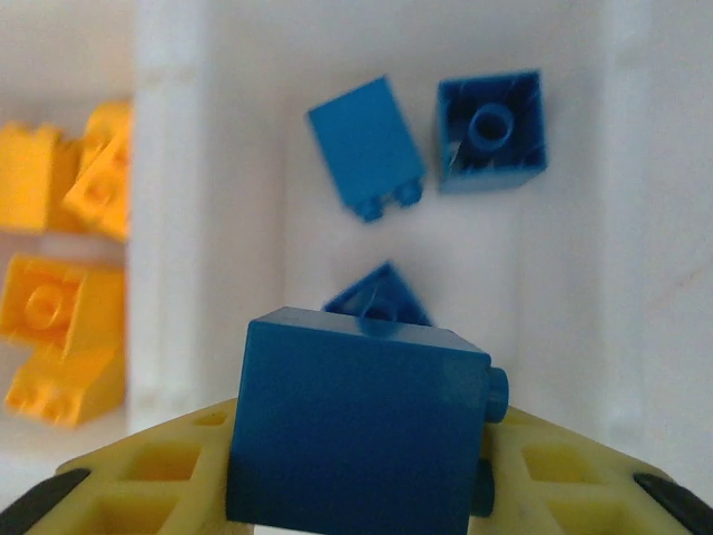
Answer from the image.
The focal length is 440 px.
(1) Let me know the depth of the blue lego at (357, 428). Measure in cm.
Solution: The camera is 7.0 cm from the blue lego at (357, 428).
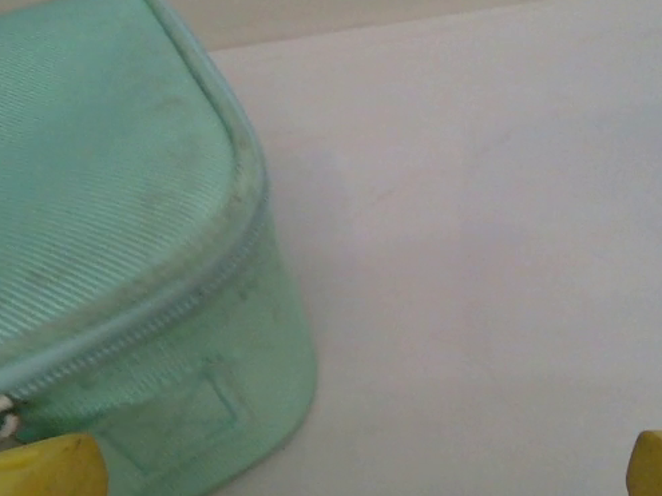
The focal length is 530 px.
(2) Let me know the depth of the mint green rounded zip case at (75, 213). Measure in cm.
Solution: The camera is 13.6 cm from the mint green rounded zip case at (75, 213).
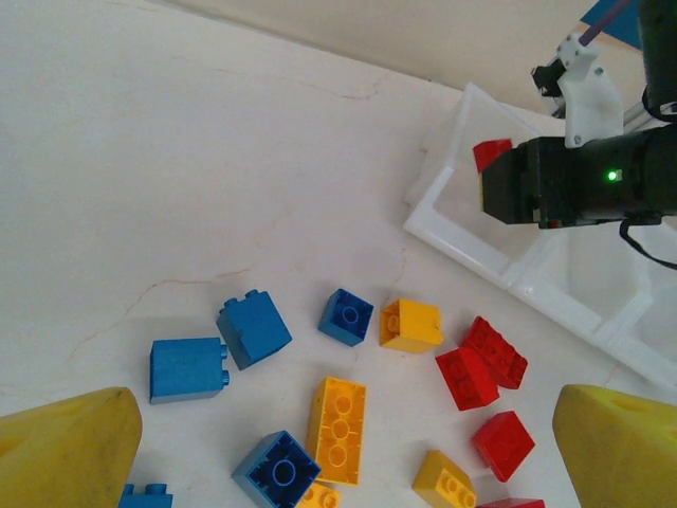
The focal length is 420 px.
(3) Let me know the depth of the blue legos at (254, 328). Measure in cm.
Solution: The camera is 26.7 cm from the blue legos at (254, 328).
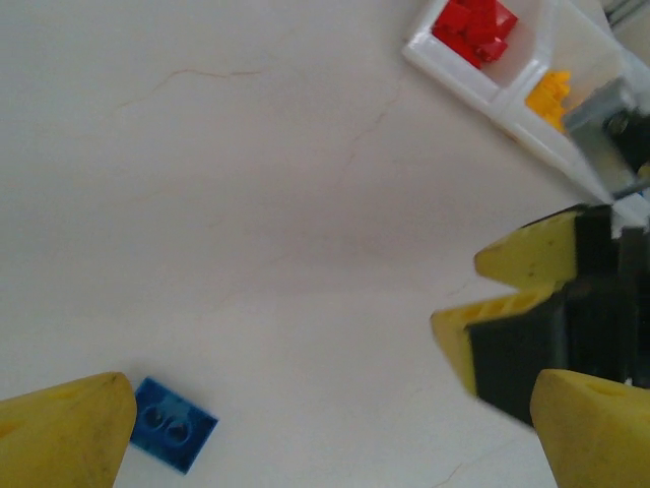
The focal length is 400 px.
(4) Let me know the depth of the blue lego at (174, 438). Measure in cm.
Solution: The camera is 21.5 cm from the blue lego at (174, 438).
